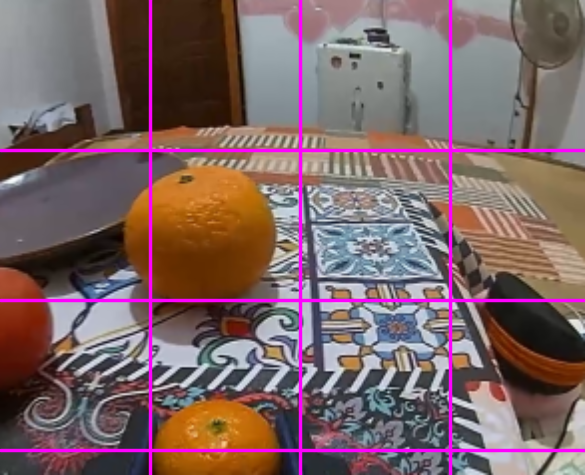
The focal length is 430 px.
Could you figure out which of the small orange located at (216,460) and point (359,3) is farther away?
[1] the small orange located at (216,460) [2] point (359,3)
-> 2
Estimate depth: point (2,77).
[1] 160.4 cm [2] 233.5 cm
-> 1
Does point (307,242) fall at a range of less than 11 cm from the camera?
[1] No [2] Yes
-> 1
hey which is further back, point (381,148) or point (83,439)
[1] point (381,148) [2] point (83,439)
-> 1
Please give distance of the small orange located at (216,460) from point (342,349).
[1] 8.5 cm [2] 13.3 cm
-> 1
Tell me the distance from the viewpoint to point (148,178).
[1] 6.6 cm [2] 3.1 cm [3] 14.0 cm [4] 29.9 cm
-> 4
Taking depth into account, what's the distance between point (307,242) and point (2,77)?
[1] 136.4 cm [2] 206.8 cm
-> 2
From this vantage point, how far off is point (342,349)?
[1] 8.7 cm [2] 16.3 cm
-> 2
